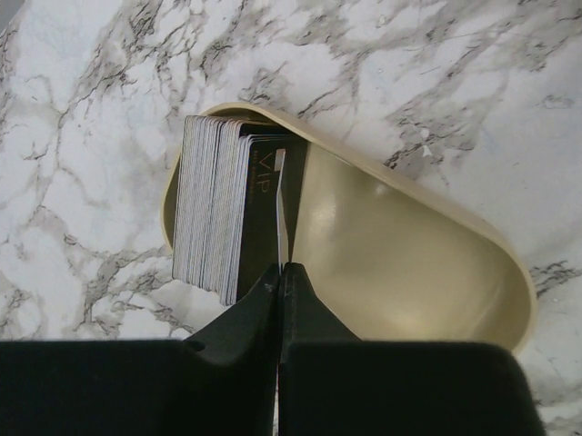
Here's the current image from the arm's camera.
camera-nearest of the spot at (443, 101) and the spot at (134, 178) = the spot at (443, 101)
camera-to-tan oval tray at (405, 263) distance = 21.5 centimetres
the spot at (360, 57) distance from the tan oval tray at (405, 263) = 11.3 centimetres
